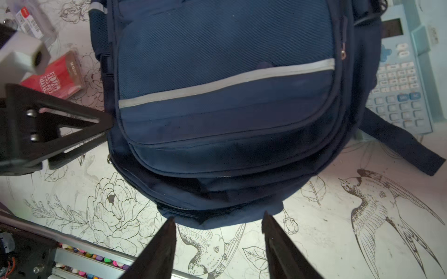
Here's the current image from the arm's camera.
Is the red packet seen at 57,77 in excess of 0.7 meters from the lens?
no
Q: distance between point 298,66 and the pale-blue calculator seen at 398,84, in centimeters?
16.9
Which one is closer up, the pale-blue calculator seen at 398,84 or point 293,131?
point 293,131
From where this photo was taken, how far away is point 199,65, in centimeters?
15.8
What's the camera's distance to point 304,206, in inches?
8.5
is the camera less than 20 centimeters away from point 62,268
no
